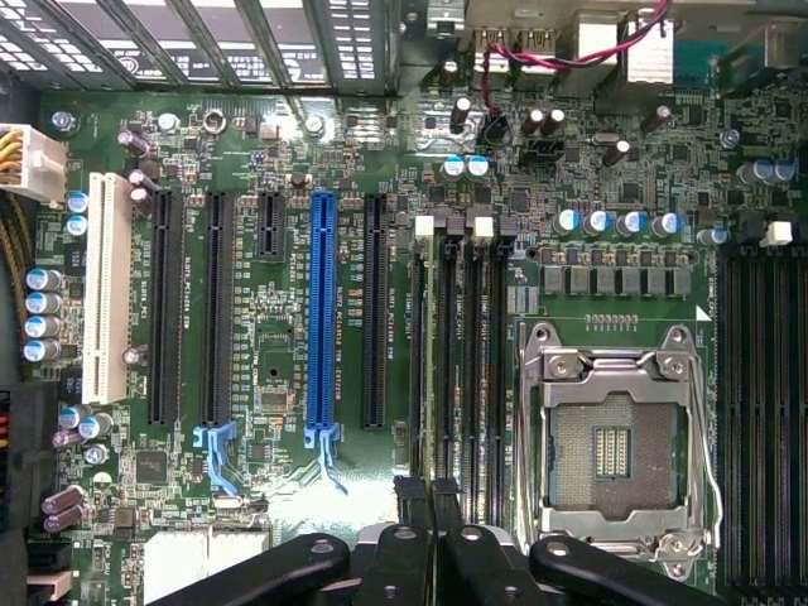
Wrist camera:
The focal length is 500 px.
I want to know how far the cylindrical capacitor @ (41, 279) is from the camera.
0.190 m

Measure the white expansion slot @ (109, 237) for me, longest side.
0.086 m

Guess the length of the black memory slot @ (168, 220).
0.090 m

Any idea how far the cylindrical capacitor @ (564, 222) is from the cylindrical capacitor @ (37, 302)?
0.208 m

